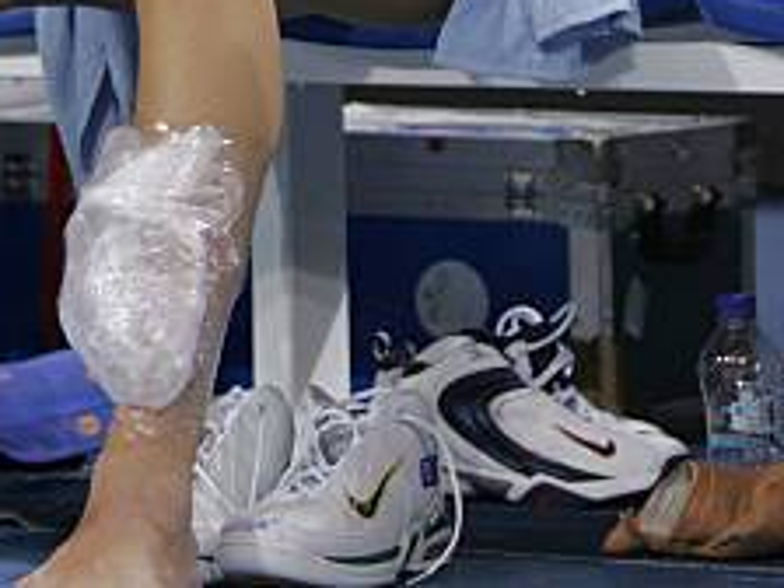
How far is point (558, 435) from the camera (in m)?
7.605
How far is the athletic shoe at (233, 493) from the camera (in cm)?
712.9
